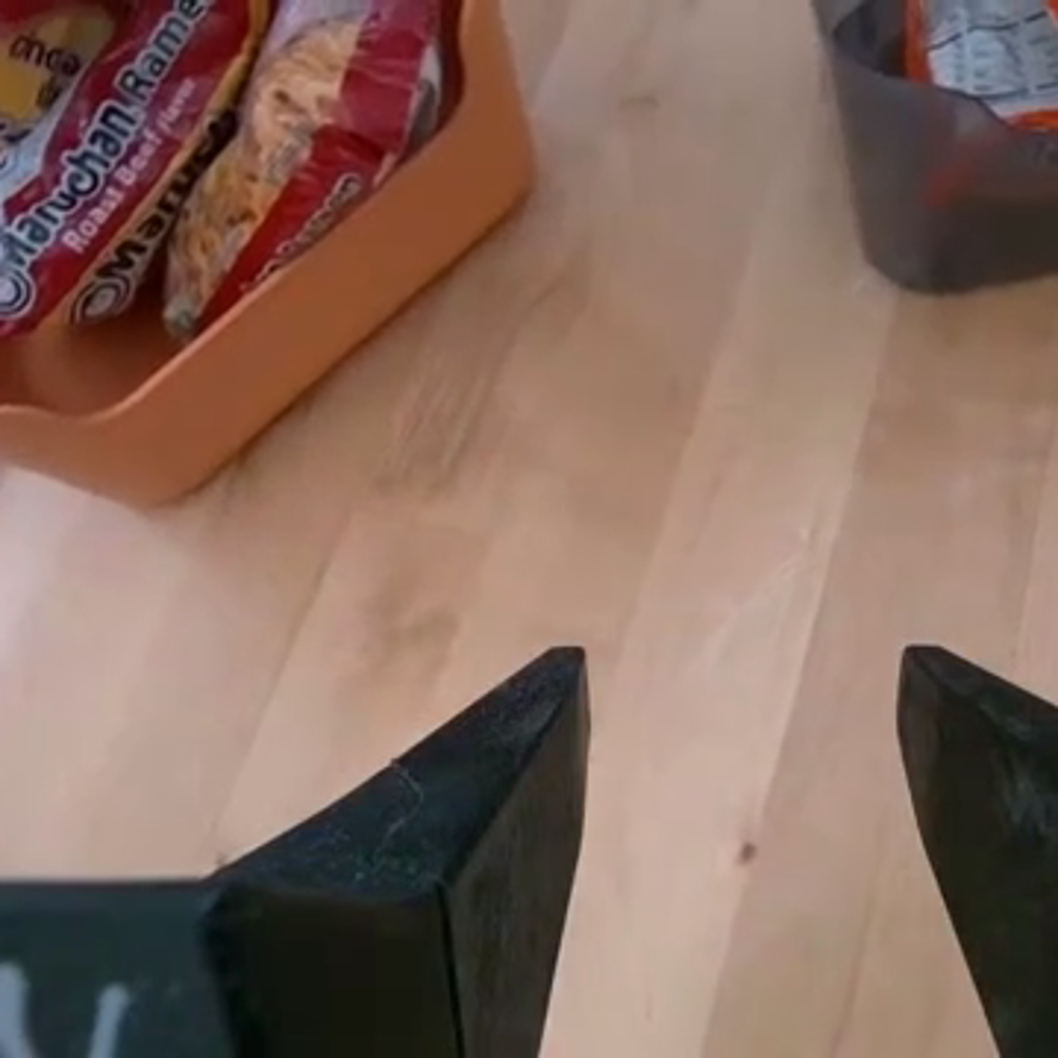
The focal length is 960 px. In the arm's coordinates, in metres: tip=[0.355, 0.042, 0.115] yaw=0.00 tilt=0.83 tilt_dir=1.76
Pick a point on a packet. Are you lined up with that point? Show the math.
Packet: at (74, 207)
Spot straight below the gripper: (818, 856)
Offset right in the image ~ -0.178 m
Offset up in the image ~ 0.157 m
Image right, in the arm's axes = (cos(yaw), sin(yaw)) = (cos(0.00), sin(0.00)) = (1.000, 0.000)
Image up, in the arm's axes = (-sin(yaw), cos(yaw)) = (0.000, 1.000)
Move = offset right * image right + offset up * image up = -0.178 * (1.000, 0.000) + 0.157 * (0.000, 1.000) = (-0.178, 0.157) m
Goal = tip + move = (0.355, 0.042) + (-0.178, 0.157) = (0.177, 0.199) m
Distance to move = sqrt((-0.178)**2 + 0.157**2) = 0.237 m
Lined up (within 0.02 m)? 0.237 >= 0.02, so no
